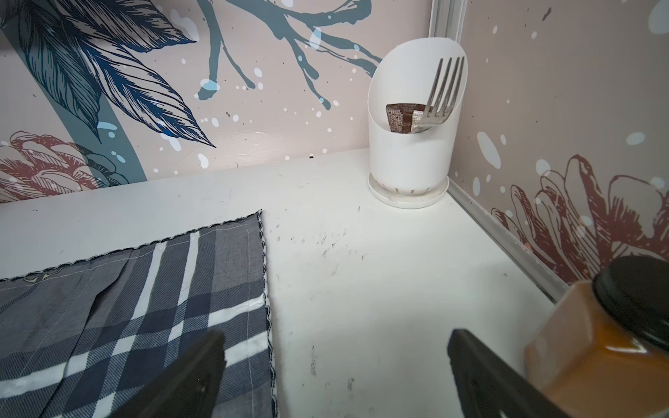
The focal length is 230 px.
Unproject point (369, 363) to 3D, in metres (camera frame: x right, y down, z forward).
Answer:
(0.029, 0.118, 0.189)

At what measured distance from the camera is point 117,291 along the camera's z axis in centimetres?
25.1

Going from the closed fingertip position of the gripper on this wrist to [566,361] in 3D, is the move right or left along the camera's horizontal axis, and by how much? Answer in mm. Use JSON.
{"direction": "right", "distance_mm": 131}

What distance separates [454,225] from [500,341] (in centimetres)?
13.9

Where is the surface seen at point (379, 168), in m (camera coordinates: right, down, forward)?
(0.065, -0.052, 0.333)

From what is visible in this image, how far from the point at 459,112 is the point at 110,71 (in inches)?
21.34

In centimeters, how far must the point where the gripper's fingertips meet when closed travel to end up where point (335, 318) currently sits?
13.2

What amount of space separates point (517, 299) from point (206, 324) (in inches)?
11.68

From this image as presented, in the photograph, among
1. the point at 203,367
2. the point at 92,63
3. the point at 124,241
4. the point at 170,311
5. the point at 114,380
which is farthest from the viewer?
the point at 92,63

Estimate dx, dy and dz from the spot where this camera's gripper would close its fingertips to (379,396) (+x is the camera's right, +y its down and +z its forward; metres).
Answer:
(0.033, 0.079, 0.077)

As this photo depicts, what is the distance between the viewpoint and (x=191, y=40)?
0.39 m

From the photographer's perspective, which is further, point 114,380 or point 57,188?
point 57,188

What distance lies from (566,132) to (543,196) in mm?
75

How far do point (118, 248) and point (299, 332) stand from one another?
0.27m

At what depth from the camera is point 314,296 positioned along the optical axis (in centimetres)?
23.7

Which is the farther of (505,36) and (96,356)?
(505,36)

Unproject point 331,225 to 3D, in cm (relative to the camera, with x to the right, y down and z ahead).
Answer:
(-0.3, 2.3, 32.0)

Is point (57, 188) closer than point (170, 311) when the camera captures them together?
No

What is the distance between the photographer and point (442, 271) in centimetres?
25.5

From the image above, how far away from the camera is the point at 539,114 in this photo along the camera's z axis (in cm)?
28.5

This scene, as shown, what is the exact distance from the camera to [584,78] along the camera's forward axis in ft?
0.78

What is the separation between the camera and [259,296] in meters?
0.24

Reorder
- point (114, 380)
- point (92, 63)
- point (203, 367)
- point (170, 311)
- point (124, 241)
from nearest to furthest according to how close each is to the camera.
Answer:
1. point (203, 367)
2. point (114, 380)
3. point (170, 311)
4. point (124, 241)
5. point (92, 63)

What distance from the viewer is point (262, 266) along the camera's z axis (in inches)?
10.60

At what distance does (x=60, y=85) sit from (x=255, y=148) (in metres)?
0.32

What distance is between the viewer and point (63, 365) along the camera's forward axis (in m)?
0.20

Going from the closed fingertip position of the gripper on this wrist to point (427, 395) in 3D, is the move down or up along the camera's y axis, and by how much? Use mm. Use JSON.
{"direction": "down", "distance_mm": 78}
